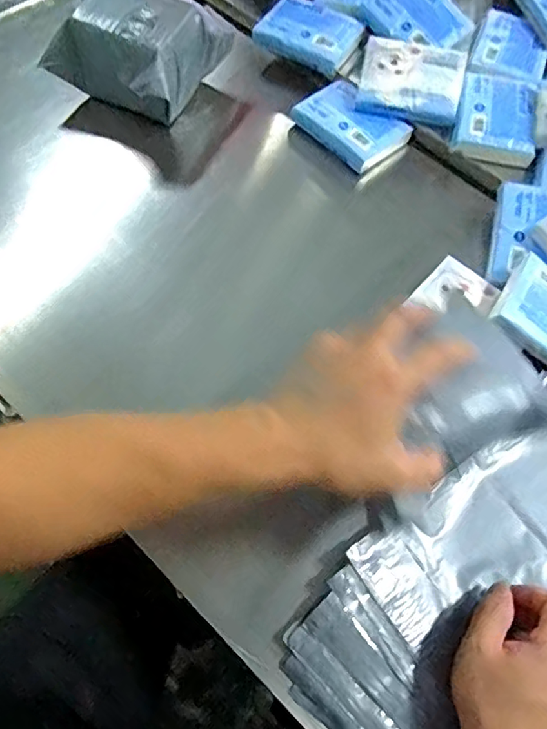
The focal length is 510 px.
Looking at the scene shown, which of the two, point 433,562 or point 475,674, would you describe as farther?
point 433,562

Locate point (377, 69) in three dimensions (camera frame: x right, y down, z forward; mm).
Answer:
(119, -333, 618)

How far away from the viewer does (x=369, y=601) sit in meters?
0.379

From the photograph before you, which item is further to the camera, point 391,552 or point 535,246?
point 535,246

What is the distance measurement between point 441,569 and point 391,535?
0.048m

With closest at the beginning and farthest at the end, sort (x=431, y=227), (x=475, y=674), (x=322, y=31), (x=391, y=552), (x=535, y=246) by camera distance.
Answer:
(x=475, y=674)
(x=391, y=552)
(x=535, y=246)
(x=431, y=227)
(x=322, y=31)

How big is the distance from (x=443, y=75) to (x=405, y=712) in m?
0.643

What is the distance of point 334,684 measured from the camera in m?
0.359

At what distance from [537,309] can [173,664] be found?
18.94 inches

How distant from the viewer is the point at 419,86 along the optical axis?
0.613m

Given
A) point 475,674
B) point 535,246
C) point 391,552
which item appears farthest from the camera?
point 535,246

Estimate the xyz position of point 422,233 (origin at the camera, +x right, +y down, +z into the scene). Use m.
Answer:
(0.167, -0.145, 0.591)

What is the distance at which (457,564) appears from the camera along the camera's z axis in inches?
15.81

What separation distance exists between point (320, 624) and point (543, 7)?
0.751m

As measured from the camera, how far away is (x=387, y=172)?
641mm

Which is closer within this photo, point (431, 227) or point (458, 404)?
point (458, 404)

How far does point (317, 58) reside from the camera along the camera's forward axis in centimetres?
65.4

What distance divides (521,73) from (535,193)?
17.7 centimetres

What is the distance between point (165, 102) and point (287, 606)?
1.782 feet

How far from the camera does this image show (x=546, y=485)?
43.9cm

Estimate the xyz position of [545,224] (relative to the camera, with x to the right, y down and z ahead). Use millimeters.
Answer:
(268, -135, 522)

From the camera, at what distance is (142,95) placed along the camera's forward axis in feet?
1.914

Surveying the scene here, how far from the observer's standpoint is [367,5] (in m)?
0.654
